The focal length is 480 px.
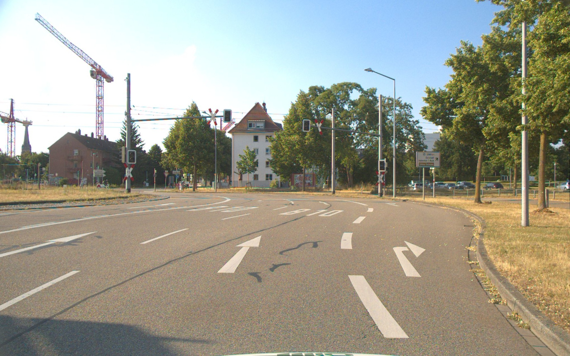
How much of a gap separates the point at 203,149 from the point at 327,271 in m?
60.2

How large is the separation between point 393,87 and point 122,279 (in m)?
36.1

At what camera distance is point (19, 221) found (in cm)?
1527

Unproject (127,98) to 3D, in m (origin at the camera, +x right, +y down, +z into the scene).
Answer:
(-12.17, -5.46, 35.87)

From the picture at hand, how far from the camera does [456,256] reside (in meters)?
9.77

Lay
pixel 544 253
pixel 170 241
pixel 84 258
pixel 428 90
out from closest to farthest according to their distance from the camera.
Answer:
pixel 84 258, pixel 544 253, pixel 170 241, pixel 428 90

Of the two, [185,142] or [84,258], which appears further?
[185,142]

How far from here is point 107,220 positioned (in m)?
16.1

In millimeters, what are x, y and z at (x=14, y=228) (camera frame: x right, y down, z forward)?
(-7662, 1432, 13372)

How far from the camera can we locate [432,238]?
40.7 feet

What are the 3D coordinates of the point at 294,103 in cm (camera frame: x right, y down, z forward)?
(59, -835, 5903)

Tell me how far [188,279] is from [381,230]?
7934 millimetres

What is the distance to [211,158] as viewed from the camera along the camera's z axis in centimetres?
6675

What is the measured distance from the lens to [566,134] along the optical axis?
1736 cm

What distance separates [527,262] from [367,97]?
54.3 metres

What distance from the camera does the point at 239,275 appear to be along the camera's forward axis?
758 centimetres

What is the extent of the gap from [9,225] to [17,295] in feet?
30.6

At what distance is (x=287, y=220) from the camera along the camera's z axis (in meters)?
17.3

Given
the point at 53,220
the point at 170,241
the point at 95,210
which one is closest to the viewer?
the point at 170,241

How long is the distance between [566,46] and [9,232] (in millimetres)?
13385

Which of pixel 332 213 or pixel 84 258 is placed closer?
pixel 84 258

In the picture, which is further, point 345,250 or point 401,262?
point 345,250

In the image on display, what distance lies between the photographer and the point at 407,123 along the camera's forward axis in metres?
68.7
